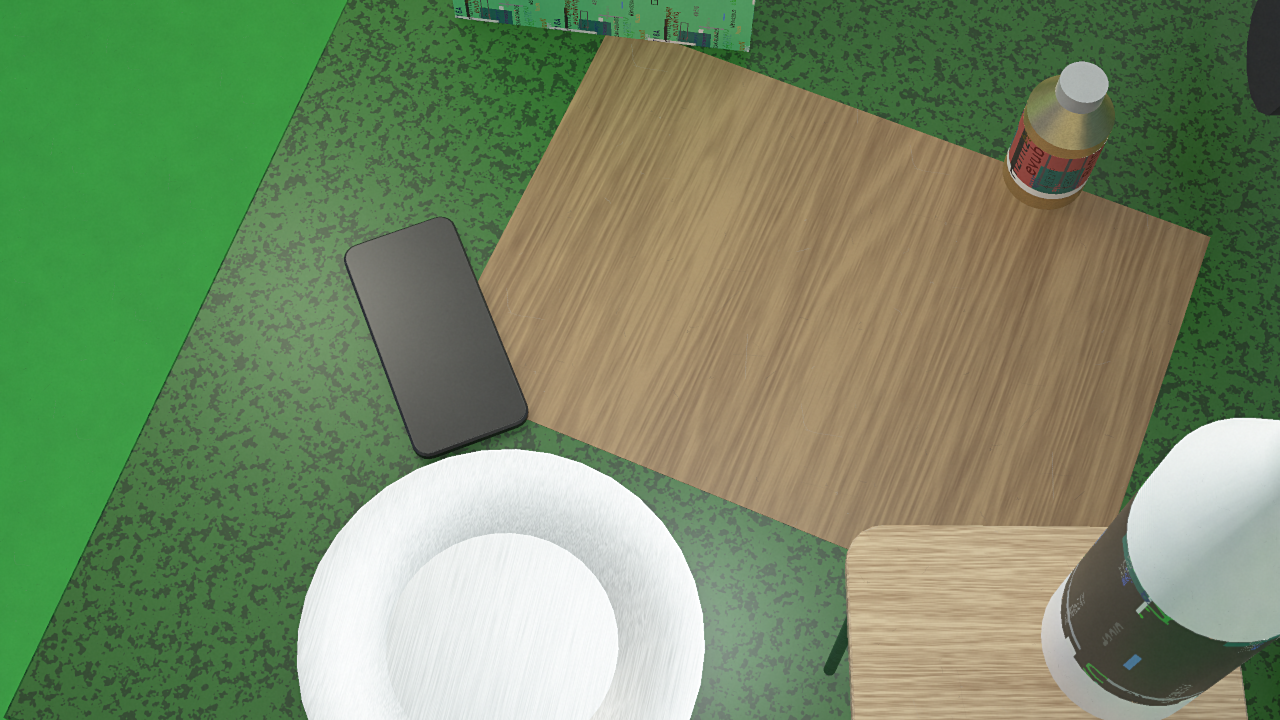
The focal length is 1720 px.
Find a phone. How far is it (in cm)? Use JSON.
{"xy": [435, 337], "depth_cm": 111.0}
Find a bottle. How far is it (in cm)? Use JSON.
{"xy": [1059, 137], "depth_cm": 108.4}
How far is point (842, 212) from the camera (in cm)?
115.7
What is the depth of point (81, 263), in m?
2.122
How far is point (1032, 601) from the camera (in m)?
0.803
